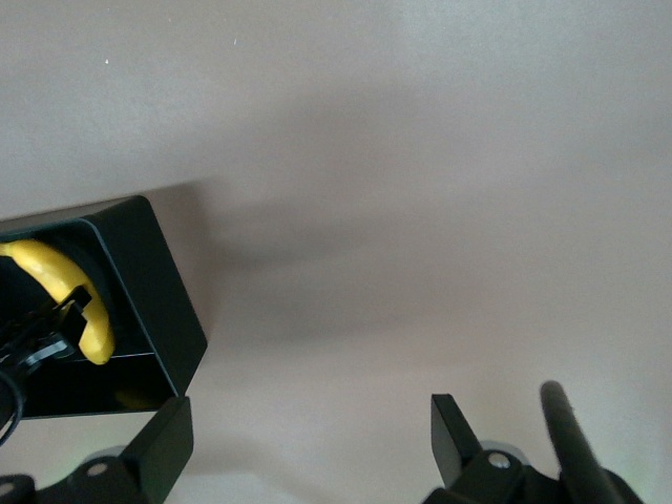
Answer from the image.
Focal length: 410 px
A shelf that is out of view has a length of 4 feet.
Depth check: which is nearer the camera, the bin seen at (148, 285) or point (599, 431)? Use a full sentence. Between the bin seen at (148, 285) and point (599, 431), the lens is nearest to the bin seen at (148, 285).
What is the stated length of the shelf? 4 feet
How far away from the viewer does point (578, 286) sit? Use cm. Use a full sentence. The depth of point (578, 286) is 44.0 centimetres.
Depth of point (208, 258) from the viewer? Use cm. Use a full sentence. The camera's distance to point (208, 258) comes out to 48.8 centimetres.
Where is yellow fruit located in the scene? Inside the black box
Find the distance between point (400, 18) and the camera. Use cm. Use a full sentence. The z-distance from the camera to point (400, 18) is 35.4 centimetres.
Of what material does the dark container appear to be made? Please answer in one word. Plastic
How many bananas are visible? One banana
